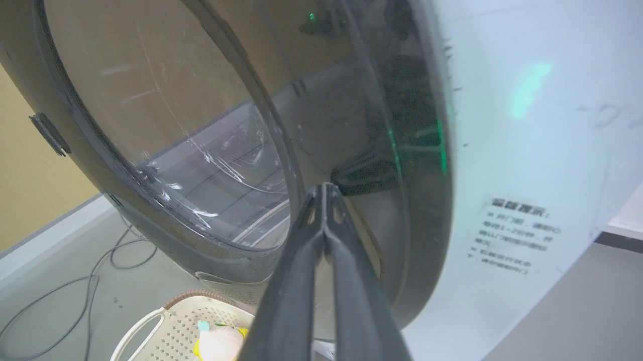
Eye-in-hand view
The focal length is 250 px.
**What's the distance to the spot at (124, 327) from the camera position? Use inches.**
About 23in

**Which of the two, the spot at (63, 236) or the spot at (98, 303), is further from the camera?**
The spot at (63, 236)

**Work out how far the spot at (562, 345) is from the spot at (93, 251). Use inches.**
About 50in

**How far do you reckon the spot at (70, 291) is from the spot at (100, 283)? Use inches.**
About 4in

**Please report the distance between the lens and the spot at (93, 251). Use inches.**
About 31in

